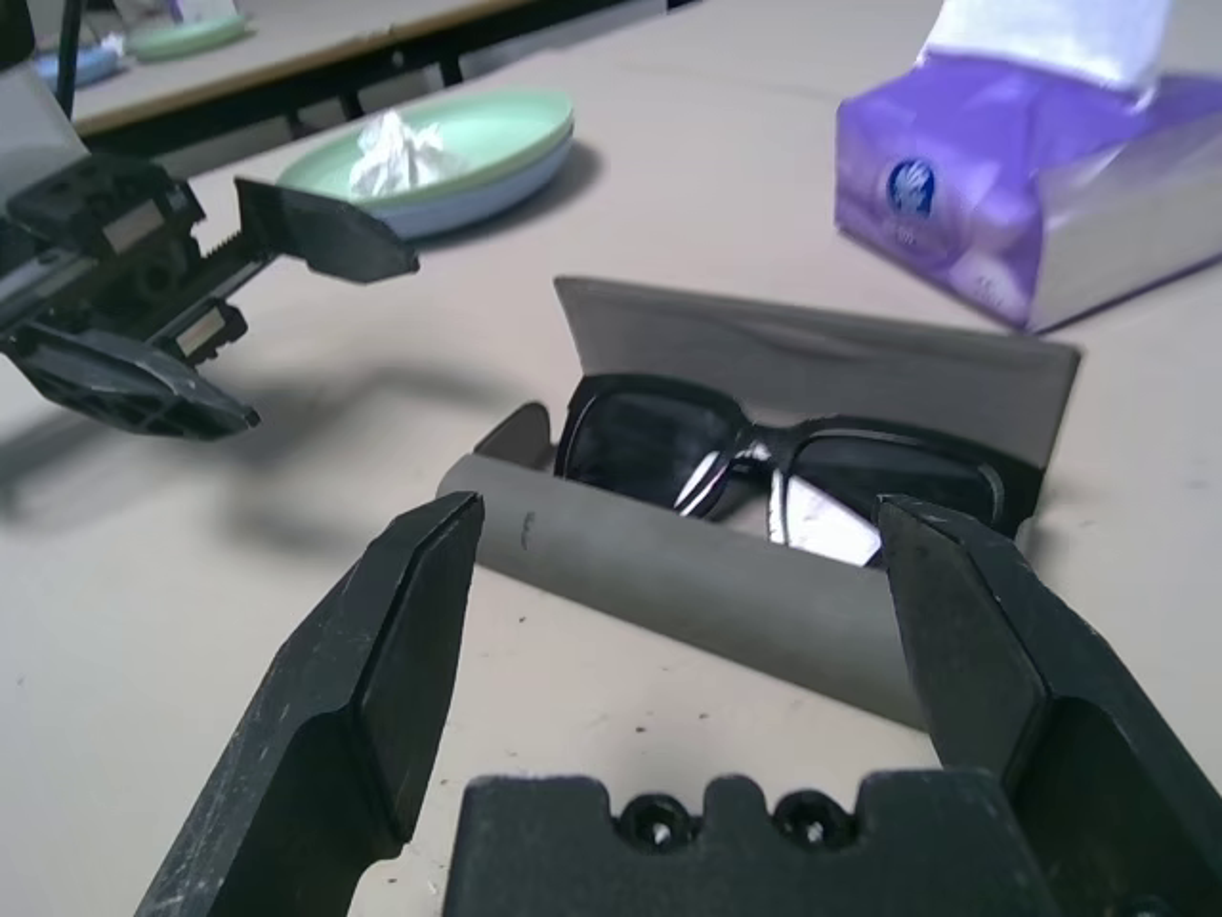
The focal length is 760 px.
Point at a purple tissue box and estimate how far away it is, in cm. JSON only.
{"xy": [1045, 195], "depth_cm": 24.2}
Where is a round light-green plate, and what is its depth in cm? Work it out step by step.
Position in the image: (172, 42)
Edges: (129, 49), (248, 29)
Size in the image = √((248 - 129)² + (49 - 29)²) = 121 px
True size ≈ 15.9 cm
Distance from the camera = focal length · true size / size in the image = 760 · 15.9 / 121 = 99.9 cm
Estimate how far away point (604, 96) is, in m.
0.597
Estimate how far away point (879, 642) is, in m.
0.158
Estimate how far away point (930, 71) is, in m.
0.311
